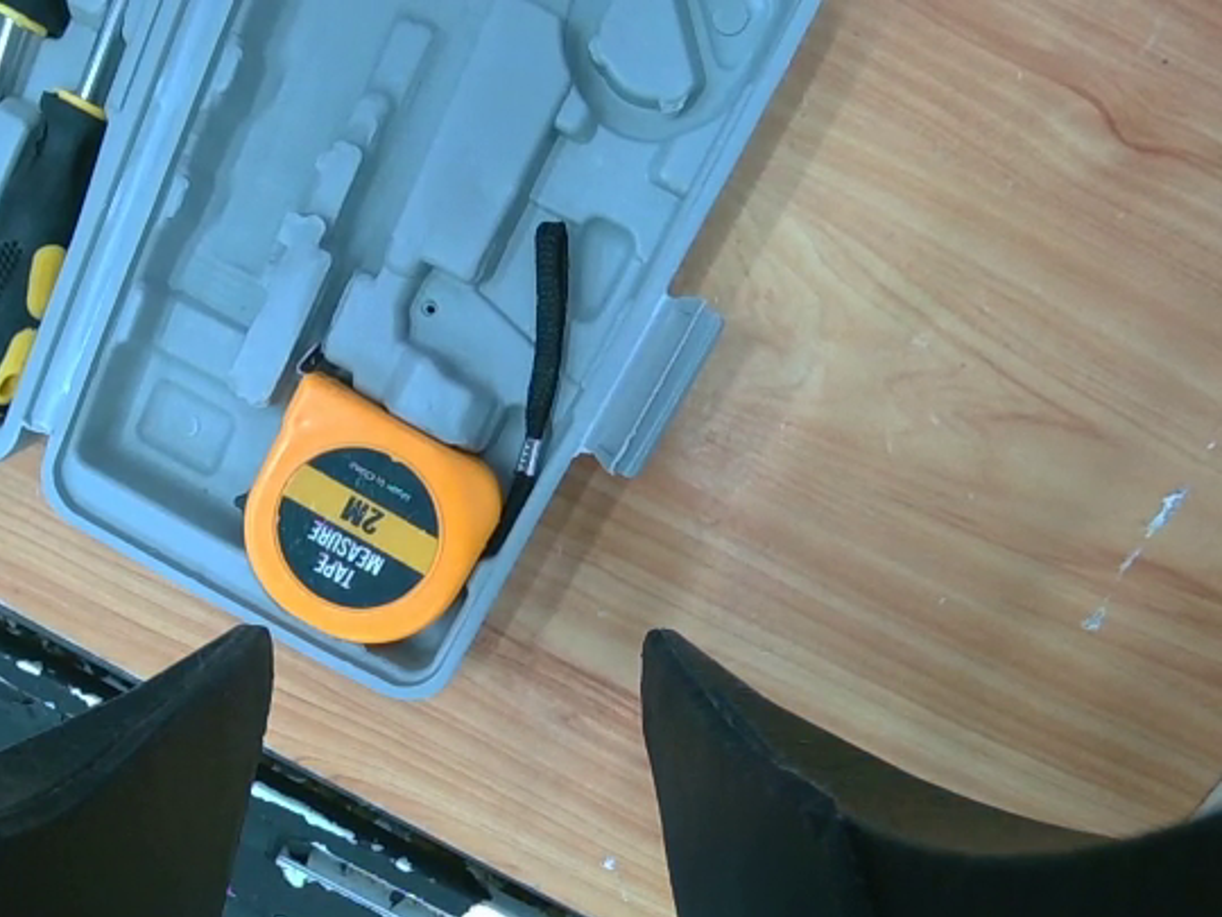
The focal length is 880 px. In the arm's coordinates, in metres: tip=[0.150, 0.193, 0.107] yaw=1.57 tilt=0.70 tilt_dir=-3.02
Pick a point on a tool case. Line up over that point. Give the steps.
Tool case: pixel (333, 175)
Spot straight below the gripper: (495, 565)
Error right in the image: about -0.040 m
Error up in the image: about 0.094 m
Image right, in the arm's axes = (cos(yaw), sin(yaw)) = (cos(1.57), sin(1.57)) = (0.001, 1.000)
Image up, in the arm's axes = (-sin(yaw), cos(yaw)) = (-1.000, 0.001)
Move = error right * image right + error up * image up = -0.040 * (0.001, 1.000) + 0.094 * (-1.000, 0.001) = (-0.094, -0.040) m
Target = tip + move = (0.150, 0.193) + (-0.094, -0.040) = (0.056, 0.153) m
Length of the move = sqrt((-0.094)^2 + (-0.040)^2) = 0.102 m
Lined up already (within 0.02 m)? 0.102 >= 0.02, so no
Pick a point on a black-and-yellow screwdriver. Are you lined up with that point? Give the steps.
Black-and-yellow screwdriver: pixel (3, 284)
Spot straight below the gripper: (495, 565)
Error right in the image: about -0.120 m
Error up in the image: about 0.069 m
Image right, in the arm's axes = (cos(yaw), sin(yaw)) = (cos(1.57), sin(1.57)) = (0.001, 1.000)
Image up, in the arm's axes = (-sin(yaw), cos(yaw)) = (-1.000, 0.001)
Move = error right * image right + error up * image up = -0.120 * (0.001, 1.000) + 0.069 * (-1.000, 0.001) = (-0.069, -0.120) m
Target = tip + move = (0.150, 0.193) + (-0.069, -0.120) = (0.081, 0.073) m
Length of the move = sqrt((-0.069)^2 + (-0.120)^2) = 0.138 m
Lined up (within 0.02 m)? 0.138 >= 0.02, so no
